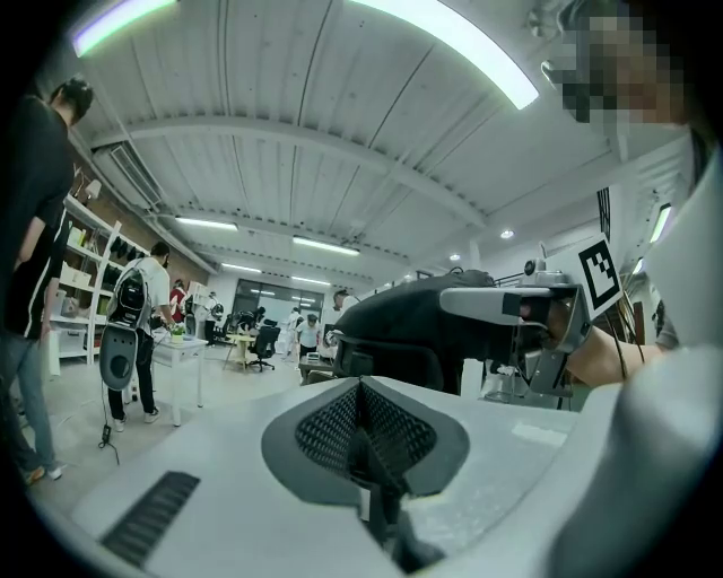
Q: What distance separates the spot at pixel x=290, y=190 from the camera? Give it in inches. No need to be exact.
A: About 83 in.
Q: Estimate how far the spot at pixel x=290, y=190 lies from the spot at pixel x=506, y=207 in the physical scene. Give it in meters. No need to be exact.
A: About 3.04 m apart.
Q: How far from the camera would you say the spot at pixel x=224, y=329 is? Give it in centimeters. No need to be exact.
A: Around 447 cm.
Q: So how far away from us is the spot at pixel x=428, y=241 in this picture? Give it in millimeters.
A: Maybe 3100 mm.
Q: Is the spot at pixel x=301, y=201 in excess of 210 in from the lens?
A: no
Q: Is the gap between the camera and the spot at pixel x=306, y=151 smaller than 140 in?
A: yes
